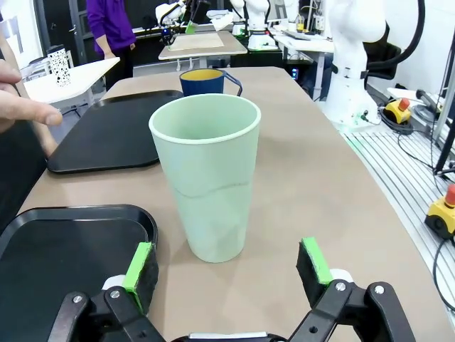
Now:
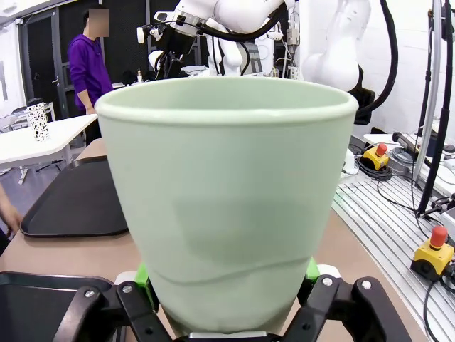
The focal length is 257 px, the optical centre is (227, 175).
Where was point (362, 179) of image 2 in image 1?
[384, 130]
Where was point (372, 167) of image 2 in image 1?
[394, 120]
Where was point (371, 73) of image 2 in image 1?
[397, 31]
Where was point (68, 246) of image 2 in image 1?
[97, 179]
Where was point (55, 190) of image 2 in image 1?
[81, 129]
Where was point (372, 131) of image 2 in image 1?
[396, 86]
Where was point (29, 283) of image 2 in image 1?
[58, 217]
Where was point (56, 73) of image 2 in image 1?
[73, 21]
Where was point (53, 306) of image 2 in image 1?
[83, 236]
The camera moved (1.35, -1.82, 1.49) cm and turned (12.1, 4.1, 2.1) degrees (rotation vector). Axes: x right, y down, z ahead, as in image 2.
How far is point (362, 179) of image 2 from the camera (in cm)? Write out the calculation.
Match in image 1: (384, 130)
Lens distortion: too large to triangulate
Depth: about 81.0 cm
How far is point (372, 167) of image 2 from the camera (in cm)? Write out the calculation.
Match in image 1: (394, 120)
Lens distortion: too large to triangulate
Depth: about 85.9 cm
